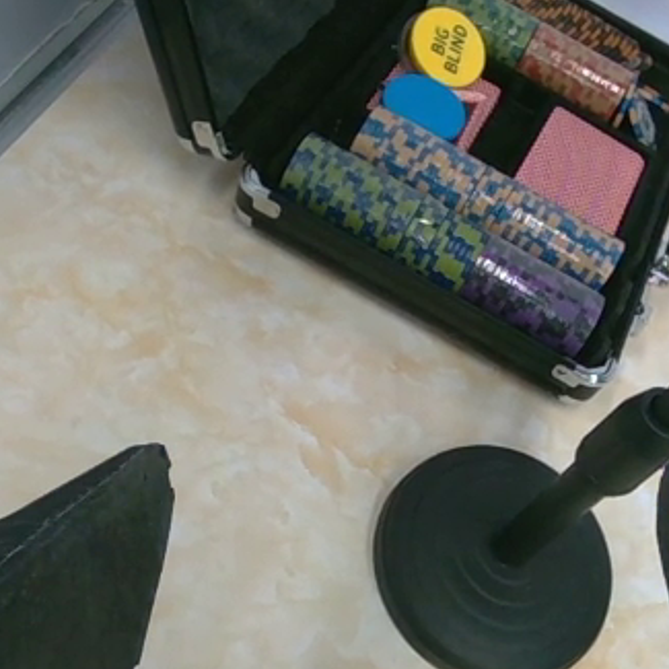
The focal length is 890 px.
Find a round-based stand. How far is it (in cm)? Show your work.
Position in the image: (503, 624)
Opposite edges: (412, 473), (571, 665)
Apparent span = sqrt((571 - 412)^2 + (665 - 473)^2) = 249 px
True span: about 10.7 cm
Distance = focal length * true span / apparent span = 890 * 10.7 / 249 = 38.2 cm
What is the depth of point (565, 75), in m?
0.552
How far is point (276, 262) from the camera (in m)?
0.455
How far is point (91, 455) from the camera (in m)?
0.374
